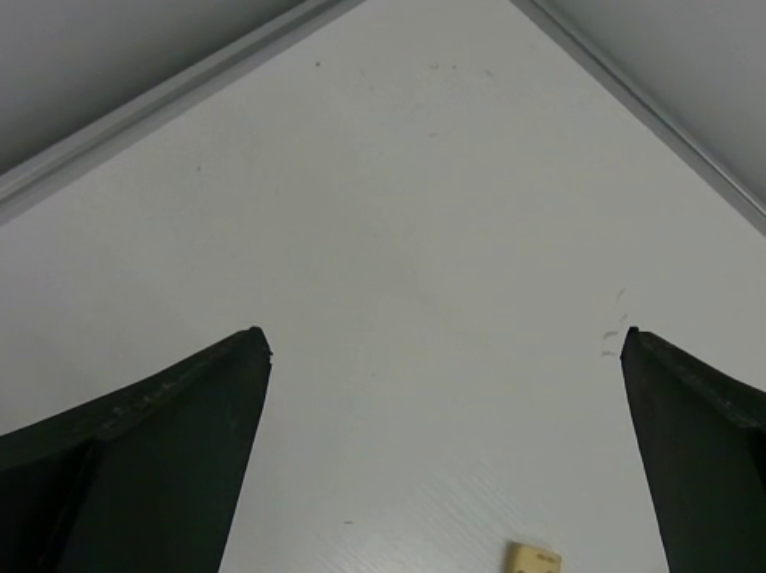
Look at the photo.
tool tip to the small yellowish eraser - 31 centimeters
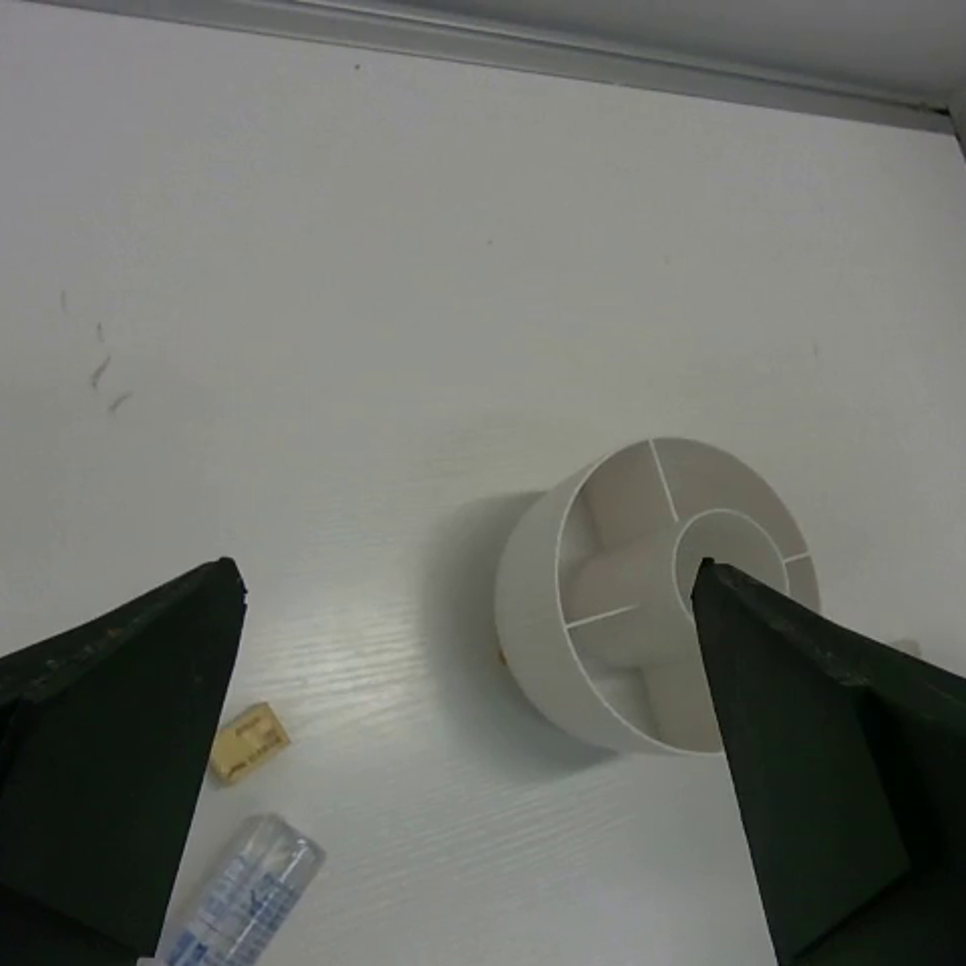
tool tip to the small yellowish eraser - 24 centimeters
